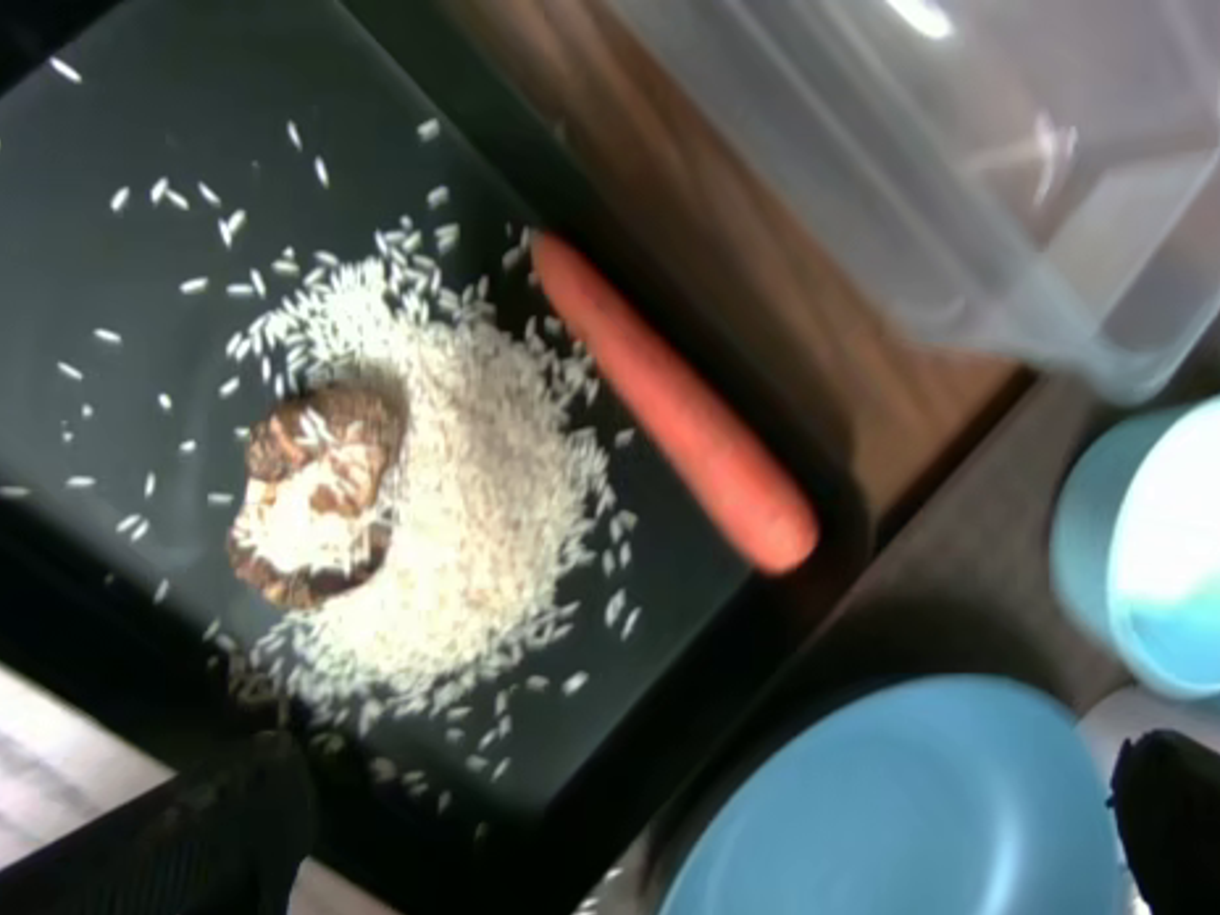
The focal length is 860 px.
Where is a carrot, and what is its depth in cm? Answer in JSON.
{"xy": [750, 498], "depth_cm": 28.0}
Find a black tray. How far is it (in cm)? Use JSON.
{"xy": [9, 261], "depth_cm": 21.8}
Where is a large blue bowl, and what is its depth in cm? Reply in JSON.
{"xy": [913, 832], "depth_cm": 35.6}
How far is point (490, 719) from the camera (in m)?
0.282
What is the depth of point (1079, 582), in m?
0.352
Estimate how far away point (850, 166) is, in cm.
24.1
